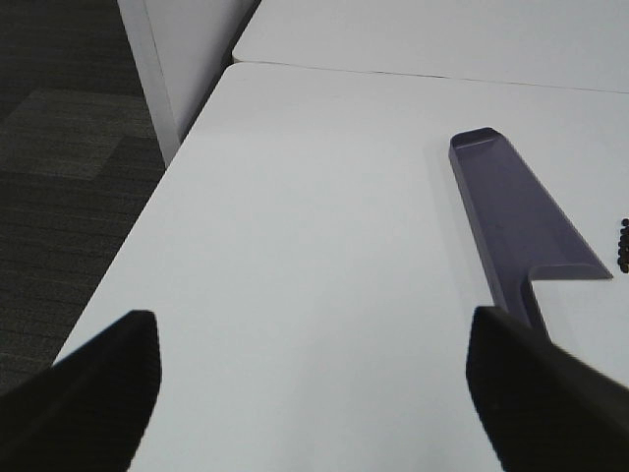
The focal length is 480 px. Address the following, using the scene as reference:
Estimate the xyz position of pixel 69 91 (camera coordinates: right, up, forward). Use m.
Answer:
(-0.865, 0.436, 1.739)

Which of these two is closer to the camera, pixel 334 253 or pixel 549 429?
pixel 549 429

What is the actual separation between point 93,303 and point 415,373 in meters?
0.277

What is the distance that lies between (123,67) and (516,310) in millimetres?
1798

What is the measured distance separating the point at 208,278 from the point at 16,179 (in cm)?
128.6

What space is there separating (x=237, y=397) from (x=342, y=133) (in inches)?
12.92

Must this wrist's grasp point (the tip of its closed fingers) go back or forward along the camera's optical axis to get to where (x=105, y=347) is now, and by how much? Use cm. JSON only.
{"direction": "back", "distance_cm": 2.6}

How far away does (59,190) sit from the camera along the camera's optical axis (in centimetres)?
141.4

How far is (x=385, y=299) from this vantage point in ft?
1.392

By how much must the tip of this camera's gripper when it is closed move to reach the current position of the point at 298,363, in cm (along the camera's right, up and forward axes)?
(-1.1, -8.6, 26.4)

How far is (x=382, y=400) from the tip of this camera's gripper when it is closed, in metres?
0.271

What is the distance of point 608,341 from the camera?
0.399m

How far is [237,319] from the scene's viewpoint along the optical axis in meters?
0.411

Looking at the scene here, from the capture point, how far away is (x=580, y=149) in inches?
21.85

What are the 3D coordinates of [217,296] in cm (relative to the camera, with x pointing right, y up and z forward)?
(-8.3, -7.2, 42.6)

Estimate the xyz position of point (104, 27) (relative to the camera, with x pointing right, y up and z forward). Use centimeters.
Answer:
(-86.9, 78.3, 204.6)

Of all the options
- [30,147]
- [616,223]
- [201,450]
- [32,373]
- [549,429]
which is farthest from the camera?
[30,147]

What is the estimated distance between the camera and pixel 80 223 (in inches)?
52.22

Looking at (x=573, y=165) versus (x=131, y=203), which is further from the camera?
(x=131, y=203)

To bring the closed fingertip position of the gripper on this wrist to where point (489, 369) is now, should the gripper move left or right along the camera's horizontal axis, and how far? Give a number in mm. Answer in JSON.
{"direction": "right", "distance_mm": 39}

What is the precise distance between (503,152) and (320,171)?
8.16 inches

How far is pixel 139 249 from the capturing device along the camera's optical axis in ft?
1.511

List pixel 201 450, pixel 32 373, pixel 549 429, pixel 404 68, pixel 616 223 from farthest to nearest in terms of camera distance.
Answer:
pixel 32 373, pixel 404 68, pixel 616 223, pixel 201 450, pixel 549 429

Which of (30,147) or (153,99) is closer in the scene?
(153,99)

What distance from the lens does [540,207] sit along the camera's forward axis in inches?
19.50

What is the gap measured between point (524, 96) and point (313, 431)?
0.490 m

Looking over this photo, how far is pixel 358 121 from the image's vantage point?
1.944 ft
